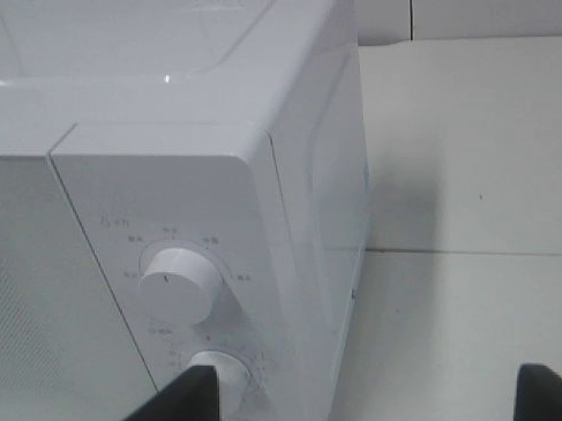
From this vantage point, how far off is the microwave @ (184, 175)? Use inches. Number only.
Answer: 10.3
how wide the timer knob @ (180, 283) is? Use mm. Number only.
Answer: 35
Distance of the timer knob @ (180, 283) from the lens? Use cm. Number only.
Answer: 28.0
